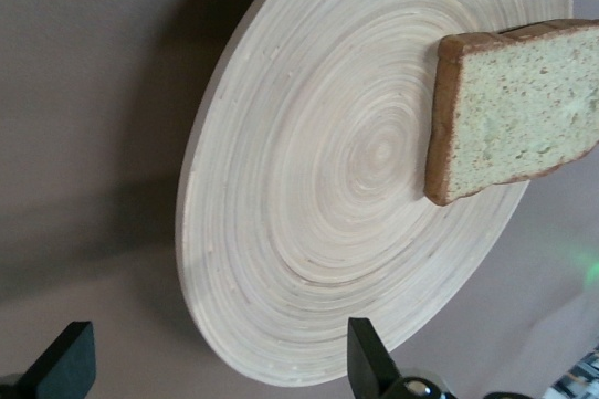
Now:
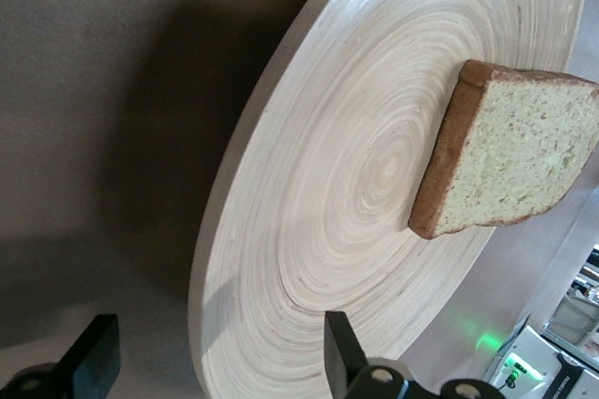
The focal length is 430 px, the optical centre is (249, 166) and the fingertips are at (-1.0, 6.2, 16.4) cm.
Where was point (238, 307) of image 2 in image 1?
[241, 294]
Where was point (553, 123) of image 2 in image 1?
[559, 74]
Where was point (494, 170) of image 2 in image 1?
[499, 132]
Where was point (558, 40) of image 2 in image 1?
out of view
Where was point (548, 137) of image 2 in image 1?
[558, 88]
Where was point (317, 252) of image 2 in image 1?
[322, 236]
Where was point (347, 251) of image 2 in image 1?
[357, 229]
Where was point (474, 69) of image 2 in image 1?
[448, 46]
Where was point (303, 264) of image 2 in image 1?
[308, 248]
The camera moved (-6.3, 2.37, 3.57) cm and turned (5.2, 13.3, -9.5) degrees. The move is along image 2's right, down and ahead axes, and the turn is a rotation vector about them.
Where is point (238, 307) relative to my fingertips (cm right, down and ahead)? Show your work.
Match in image 1: (241, 294)
Lens distortion: small
Corrected for the turn = (241, 294) rotated by (-5.2, -13.3, 9.5) degrees = (111, 332)
Parallax in x = 111 - 238 = -127 px
Pixels from centre = 111 - 249 = -138 px
Depth = (focal length * move right - pixels from centre * move ahead) / parallax = (430 * (-6.3) - (-138) * 3.57) / (-127) = (-2709 - (-492.66)) / (-127) = -2216.34 / (-127) = 17.5 cm
Right of the camera = (x - centre x) * depth / focal length = (238 - 249) * 17.5 / 430 = -0.4 cm
Down from the camera = (y - centre y) * depth / focal length = (307 - 166) * 17.5 / 430 = 5.7 cm
Offset = (right, down, depth) - fingertips = (-0.4, 5.7, 17.5) - (-1.0, 6.2, 16.4) = (0.6, -0.5, 1.1) cm
Would the fingertips close on that exact spot? maybe
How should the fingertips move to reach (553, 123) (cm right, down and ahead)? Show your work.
Match in image 1: (559, 74)
Lens distortion: small
Corrected for the turn = (559, 74) rotated by (-5.2, -13.3, 9.5) degrees = (431, 161)
Parallax in x = 431 - 553 = -122 px
Pixels from centre = 431 - 249 = 182 px
Depth = (focal length * move right - pixels from centre * move ahead) / parallax = (430 * (-6.3) - 182 * 3.57) / (-122) = (-2709 - 649.74) / (-122) = -3358.74 / (-122) = 27.5 cm
Right of the camera: about 19.6 cm
Down from the camera: about -2.8 cm
Offset = (right, down, depth) - fingertips = (19.6, -2.8, 27.5) - (-1.0, 6.2, 16.4) = (20.6, -9.0, 11.1) cm
Would the fingertips close on that exact spot? no
